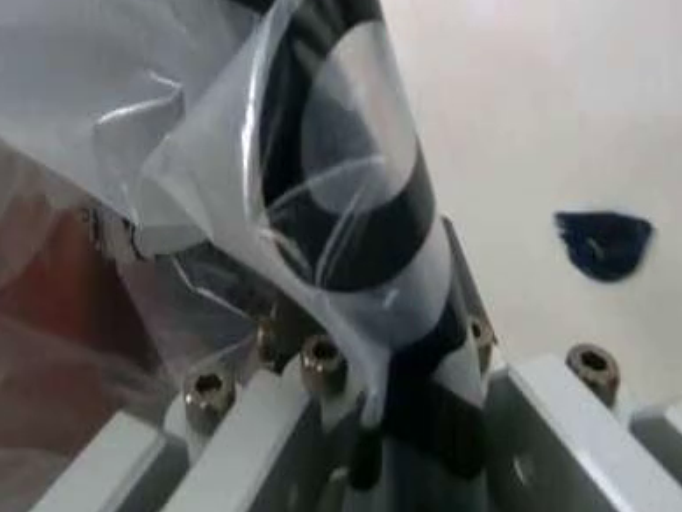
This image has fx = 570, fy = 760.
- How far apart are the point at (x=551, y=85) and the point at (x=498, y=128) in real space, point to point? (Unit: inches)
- 2 in
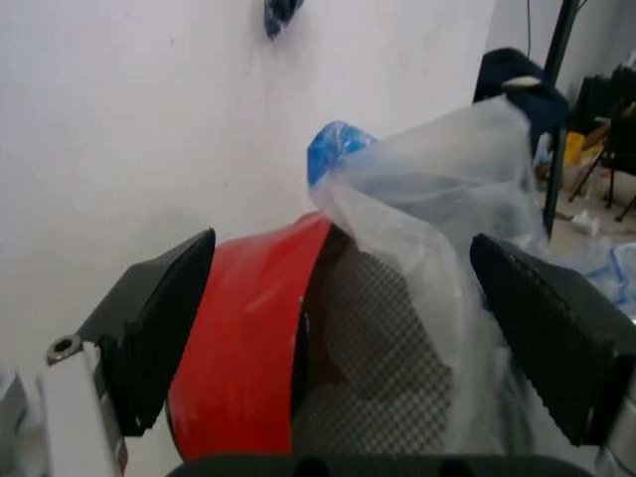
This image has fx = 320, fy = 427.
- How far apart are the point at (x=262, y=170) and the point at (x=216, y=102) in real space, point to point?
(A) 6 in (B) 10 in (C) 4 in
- C
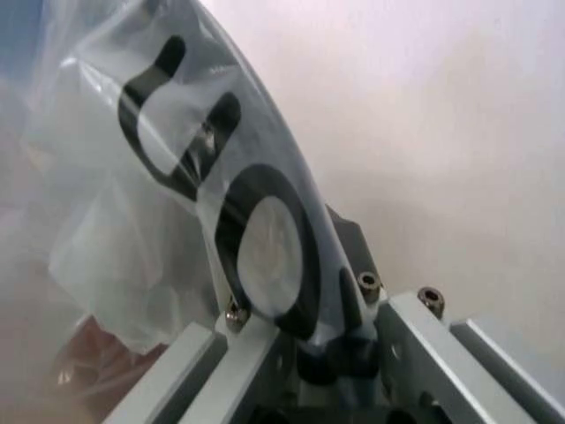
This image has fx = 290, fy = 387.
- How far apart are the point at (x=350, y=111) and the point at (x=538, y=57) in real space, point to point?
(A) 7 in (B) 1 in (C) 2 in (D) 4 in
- A
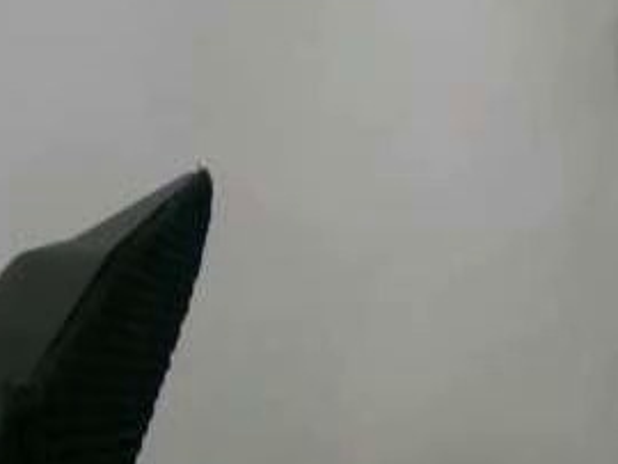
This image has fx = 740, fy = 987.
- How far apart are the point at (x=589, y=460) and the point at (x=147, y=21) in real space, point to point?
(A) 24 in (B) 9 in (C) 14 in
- C
